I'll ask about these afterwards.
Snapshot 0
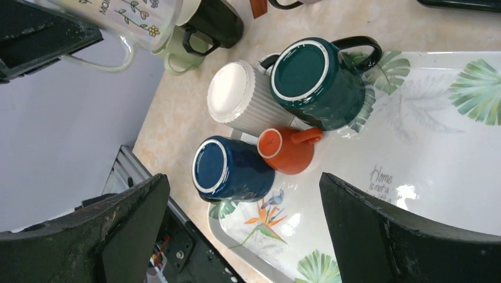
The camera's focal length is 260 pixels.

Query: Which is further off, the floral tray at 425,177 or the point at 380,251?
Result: floral tray at 425,177
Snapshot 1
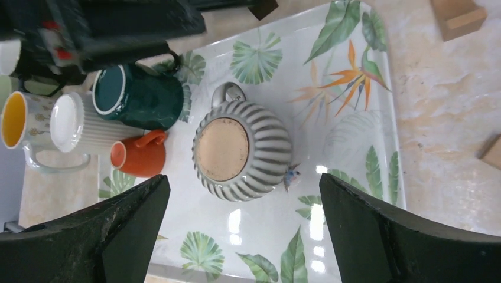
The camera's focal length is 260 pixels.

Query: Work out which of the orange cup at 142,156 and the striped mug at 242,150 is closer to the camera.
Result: striped mug
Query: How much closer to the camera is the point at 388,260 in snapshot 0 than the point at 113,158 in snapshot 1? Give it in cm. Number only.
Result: 26.7
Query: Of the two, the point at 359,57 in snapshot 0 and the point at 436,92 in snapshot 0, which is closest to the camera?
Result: point at 436,92 in snapshot 0
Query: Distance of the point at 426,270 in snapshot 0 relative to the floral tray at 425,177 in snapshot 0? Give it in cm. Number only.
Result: 23.1
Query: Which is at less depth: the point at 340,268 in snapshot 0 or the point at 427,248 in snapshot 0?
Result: point at 427,248 in snapshot 0
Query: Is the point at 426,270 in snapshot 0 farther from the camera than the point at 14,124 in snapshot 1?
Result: nope
